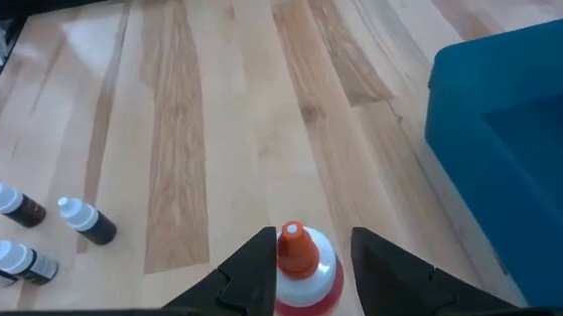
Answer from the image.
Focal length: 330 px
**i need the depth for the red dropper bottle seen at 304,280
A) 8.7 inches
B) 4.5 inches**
B

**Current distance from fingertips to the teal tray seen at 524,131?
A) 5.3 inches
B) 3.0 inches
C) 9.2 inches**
C

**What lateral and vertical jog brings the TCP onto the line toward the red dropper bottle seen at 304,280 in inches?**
Left 0.1 inches, down 0.6 inches.

